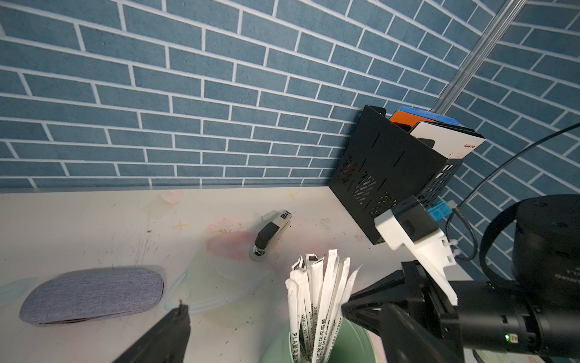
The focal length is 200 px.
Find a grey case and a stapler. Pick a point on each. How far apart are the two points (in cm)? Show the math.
Grey case: at (94, 295), depth ~ 29.5 cm
Stapler: at (271, 230), depth ~ 43.6 cm
Difference across the image ~ 25.7 cm
Depth difference = 43.6 - 29.5 = 14.1 cm
Total distance = sqrt(difference across the image**2 + depth difference**2) = sqrt(25.7**2 + 14.1**2) = 29.3 cm
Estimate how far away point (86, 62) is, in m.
0.341
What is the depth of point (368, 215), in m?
0.578
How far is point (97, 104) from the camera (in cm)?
38.2
